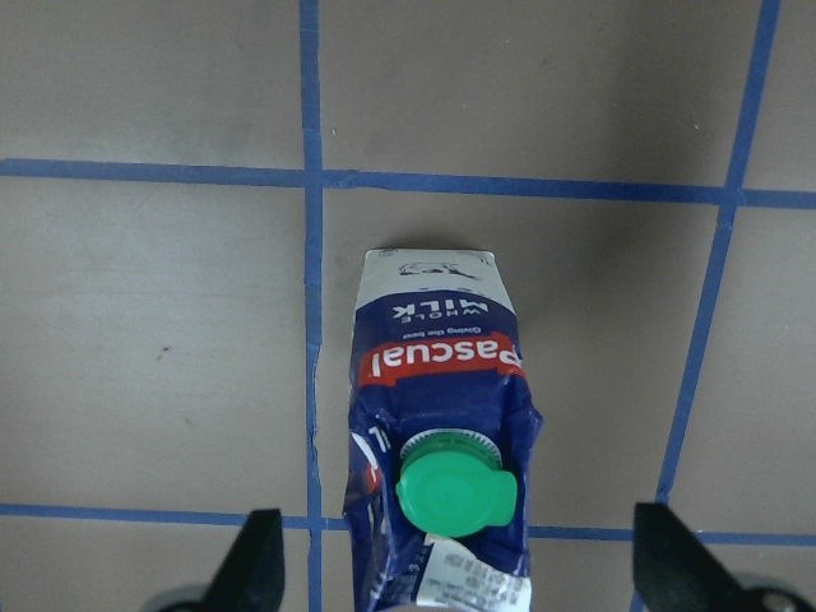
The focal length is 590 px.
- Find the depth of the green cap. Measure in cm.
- From where the picture was taken, the green cap is about 17.6cm away.
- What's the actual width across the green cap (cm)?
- The span of the green cap from edge to edge is 3.5cm.
